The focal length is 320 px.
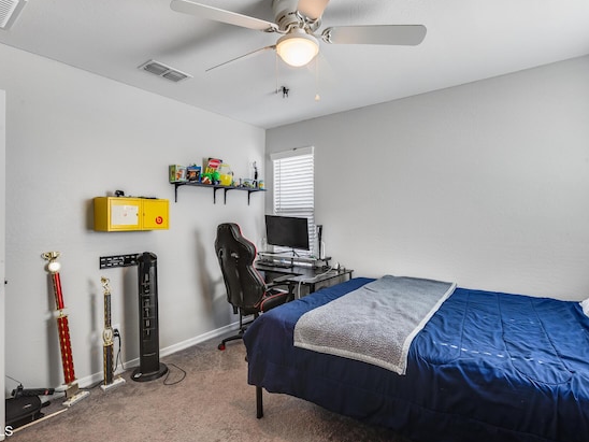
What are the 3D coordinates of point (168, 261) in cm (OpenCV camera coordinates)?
(-128, 41, 314)

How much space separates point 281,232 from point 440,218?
67.4 inches

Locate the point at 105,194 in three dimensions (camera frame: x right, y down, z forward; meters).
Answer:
(-1.63, -0.23, 2.66)

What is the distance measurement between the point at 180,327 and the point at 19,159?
201cm

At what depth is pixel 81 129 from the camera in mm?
2513

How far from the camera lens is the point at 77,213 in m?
2.49

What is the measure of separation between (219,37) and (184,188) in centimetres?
163

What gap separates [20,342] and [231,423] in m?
1.60

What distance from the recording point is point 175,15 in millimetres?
1910

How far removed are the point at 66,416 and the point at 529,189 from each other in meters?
3.89

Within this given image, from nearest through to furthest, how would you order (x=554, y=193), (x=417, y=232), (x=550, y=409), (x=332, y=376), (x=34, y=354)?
(x=550, y=409)
(x=332, y=376)
(x=34, y=354)
(x=554, y=193)
(x=417, y=232)

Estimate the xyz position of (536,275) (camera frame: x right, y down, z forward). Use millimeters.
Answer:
(1972, 448, 2674)

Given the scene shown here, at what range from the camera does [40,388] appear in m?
2.20

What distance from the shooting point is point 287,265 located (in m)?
3.74

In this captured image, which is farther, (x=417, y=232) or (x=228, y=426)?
(x=417, y=232)

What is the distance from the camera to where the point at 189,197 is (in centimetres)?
336

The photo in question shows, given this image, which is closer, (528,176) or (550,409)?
(550,409)

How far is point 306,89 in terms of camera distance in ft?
10.0

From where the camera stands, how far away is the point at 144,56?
7.75 feet

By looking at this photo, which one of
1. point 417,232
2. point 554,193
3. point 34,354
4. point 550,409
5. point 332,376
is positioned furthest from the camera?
point 417,232

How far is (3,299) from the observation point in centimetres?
188

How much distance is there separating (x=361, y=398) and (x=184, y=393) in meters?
1.46

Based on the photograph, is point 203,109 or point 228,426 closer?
point 228,426
